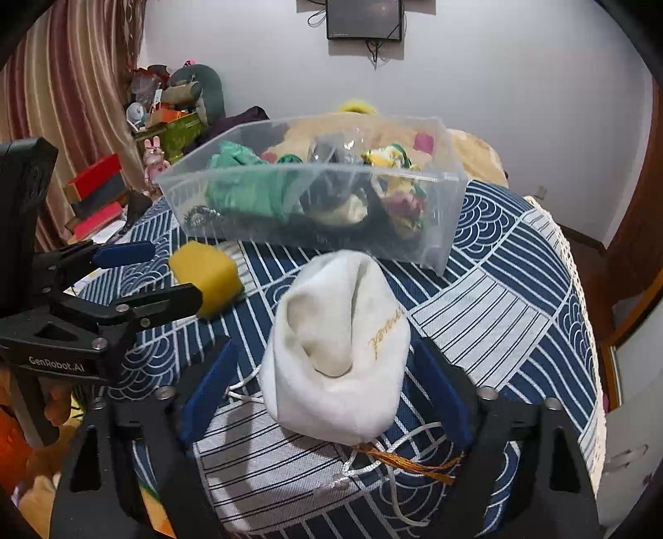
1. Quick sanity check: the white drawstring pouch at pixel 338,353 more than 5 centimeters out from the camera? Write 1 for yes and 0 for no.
1
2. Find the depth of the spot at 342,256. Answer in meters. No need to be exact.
0.11
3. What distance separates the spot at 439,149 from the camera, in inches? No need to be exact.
8
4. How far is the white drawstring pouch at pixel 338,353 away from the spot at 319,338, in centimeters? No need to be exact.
1
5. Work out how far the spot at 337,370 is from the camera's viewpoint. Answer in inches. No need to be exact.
3
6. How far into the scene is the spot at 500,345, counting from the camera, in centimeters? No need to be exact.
12
